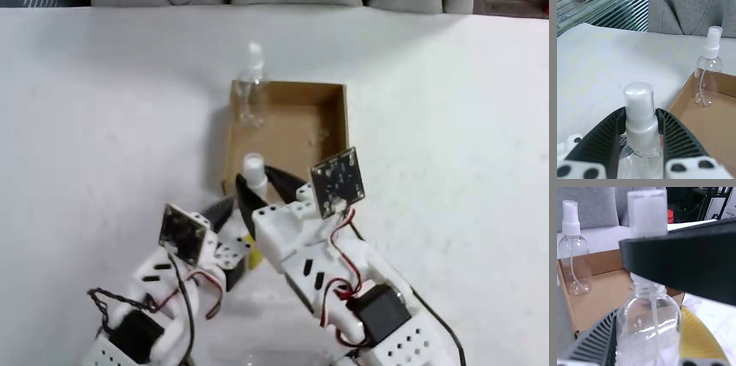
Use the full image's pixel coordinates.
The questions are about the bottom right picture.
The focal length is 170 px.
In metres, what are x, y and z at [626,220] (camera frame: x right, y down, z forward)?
(-0.059, -0.171, 0.509)

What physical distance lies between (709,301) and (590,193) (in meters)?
0.353

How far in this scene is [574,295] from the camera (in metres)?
0.278

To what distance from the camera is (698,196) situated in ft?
5.479

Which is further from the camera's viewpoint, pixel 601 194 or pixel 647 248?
pixel 601 194

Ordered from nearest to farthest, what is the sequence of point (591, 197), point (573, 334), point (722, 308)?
point (573, 334), point (722, 308), point (591, 197)

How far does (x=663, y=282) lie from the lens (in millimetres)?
67

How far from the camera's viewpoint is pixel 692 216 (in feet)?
5.858

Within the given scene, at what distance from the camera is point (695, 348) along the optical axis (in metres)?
0.078

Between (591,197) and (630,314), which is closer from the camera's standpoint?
(630,314)

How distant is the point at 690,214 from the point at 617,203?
150.2 centimetres

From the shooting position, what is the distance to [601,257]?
312 mm

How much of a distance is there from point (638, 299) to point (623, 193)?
0.422m

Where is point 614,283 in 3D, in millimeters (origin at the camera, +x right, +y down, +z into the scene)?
(-60, 13, 318)

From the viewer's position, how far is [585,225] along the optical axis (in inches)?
17.12

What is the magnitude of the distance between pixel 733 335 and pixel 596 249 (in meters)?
0.332

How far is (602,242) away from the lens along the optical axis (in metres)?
0.433

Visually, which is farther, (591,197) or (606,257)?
(591,197)

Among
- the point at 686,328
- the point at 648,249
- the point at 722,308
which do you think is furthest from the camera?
the point at 722,308

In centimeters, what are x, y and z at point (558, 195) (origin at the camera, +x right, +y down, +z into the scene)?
(-19.1, -17.5, 36.1)

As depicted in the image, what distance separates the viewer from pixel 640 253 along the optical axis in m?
0.070

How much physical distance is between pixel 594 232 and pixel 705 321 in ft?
1.205

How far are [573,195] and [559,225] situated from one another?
7.9cm
